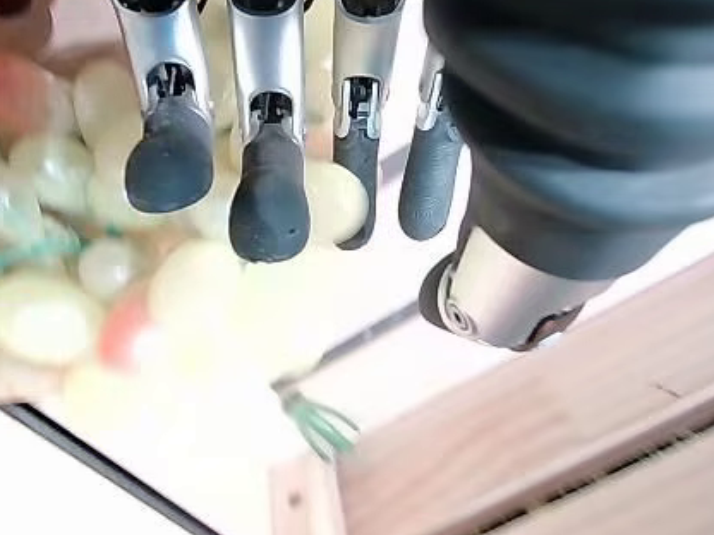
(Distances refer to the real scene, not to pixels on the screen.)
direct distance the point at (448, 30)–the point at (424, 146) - 2.6 in.
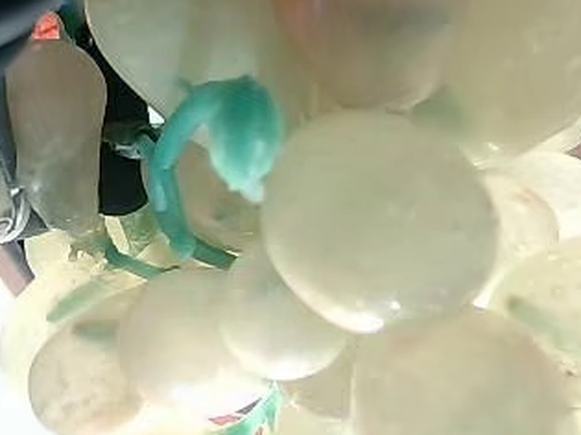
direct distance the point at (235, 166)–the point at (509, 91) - 1.5 in.
